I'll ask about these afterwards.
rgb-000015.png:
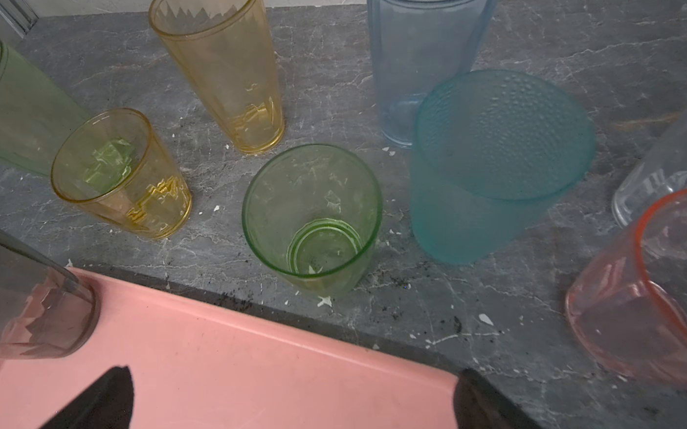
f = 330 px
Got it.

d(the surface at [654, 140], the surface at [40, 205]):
58.4 cm
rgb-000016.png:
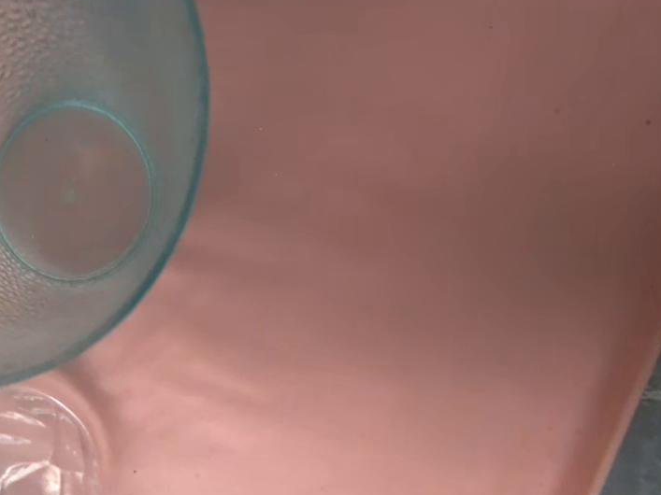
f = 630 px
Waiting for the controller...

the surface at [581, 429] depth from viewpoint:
23.2 cm
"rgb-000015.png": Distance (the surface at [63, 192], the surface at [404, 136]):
27.8 cm
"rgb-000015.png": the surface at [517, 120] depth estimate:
21.2 cm
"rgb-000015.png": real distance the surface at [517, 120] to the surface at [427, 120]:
5.7 cm
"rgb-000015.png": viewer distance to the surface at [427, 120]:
19.6 cm
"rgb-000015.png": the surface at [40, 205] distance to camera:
31.7 cm
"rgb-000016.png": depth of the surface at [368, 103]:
21.8 cm
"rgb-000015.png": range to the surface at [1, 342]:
18.3 cm
